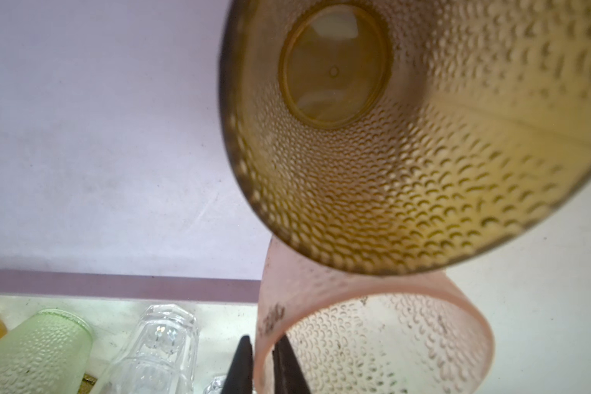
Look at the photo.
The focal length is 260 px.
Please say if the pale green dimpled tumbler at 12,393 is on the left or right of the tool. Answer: Left, no doubt.
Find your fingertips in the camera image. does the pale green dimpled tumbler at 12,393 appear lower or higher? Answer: In the camera image, the pale green dimpled tumbler at 12,393 appears lower than the fingertips.
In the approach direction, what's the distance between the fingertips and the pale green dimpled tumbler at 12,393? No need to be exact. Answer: 1 inch or so.
